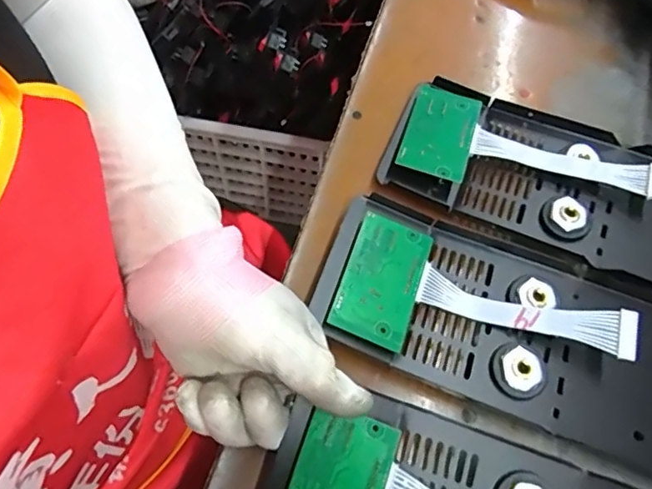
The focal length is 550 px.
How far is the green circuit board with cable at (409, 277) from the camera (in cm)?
31.3
